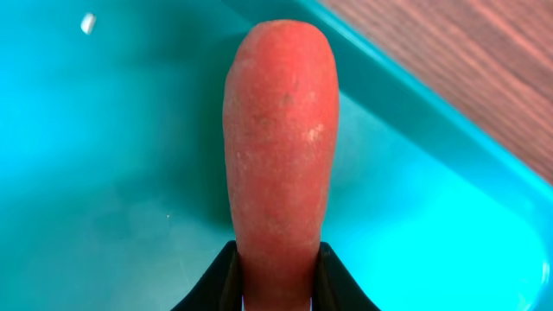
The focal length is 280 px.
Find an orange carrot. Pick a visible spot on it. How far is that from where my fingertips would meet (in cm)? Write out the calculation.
Where the fingertips would meet: at (274, 255), depth ≈ 9.5 cm
Orange carrot: at (281, 137), depth ≈ 7.0 cm
Ahead = object depth - fingertip depth = 7.0 - 9.5 = -2.5 cm
Right of the fingertips ≈ 0.2 cm
Down from the fingertips ≈ -3.8 cm
Straight-line distance = √(ahead² + right² + down²) = √((-2.5)² + 0.2² + (-3.8)²) = 4.6 cm
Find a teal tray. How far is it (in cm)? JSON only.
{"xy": [104, 173], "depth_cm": 10.0}
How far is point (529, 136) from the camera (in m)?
0.126
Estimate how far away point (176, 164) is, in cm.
10.3
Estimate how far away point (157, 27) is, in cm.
9.3
